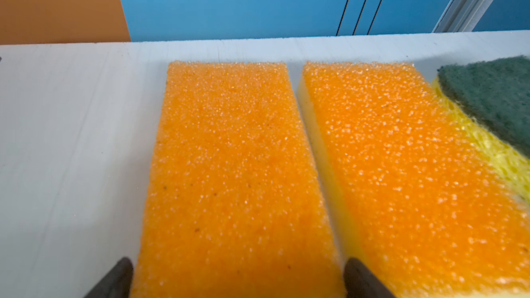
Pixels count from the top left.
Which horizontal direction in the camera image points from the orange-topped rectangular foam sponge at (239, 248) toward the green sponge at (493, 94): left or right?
right

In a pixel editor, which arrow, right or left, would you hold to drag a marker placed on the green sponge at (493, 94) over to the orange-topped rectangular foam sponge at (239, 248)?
left

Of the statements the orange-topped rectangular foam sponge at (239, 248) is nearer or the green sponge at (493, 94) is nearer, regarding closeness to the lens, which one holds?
the orange-topped rectangular foam sponge is nearer

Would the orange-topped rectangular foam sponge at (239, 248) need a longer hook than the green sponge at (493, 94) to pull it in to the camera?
no

